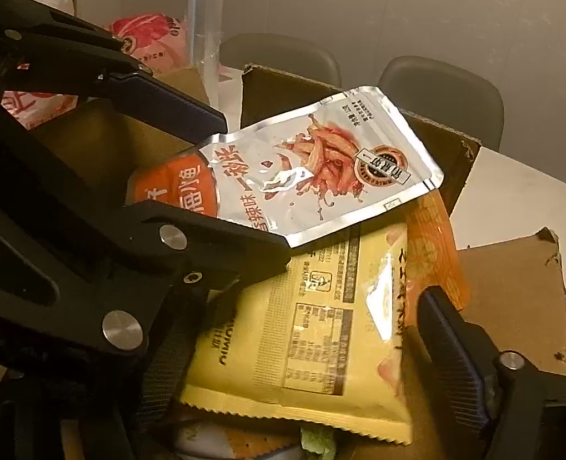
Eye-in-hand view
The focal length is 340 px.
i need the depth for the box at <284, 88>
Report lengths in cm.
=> 16.8 centimeters
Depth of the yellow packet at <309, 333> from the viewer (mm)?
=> 102 millimeters
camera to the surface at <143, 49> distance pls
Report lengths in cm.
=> 55.7 centimeters
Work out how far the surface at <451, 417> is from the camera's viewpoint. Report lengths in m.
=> 0.087 meters
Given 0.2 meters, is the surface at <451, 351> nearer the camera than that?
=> yes
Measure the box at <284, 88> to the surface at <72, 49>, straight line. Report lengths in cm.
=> 10.9 centimeters
